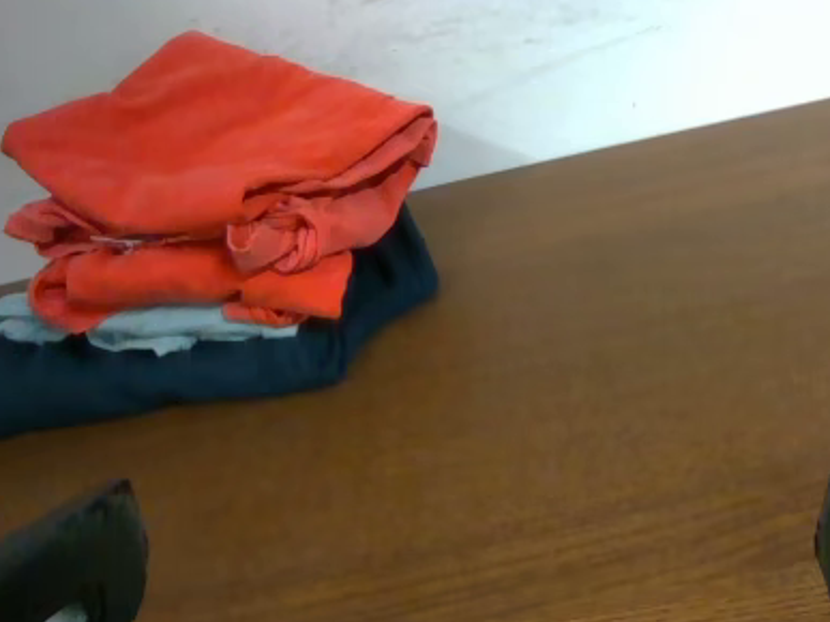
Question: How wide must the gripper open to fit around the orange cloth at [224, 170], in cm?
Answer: ~23.1 cm

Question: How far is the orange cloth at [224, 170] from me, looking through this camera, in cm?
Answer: ~36.9 cm

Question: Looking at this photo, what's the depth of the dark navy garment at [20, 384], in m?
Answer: ~0.414 m

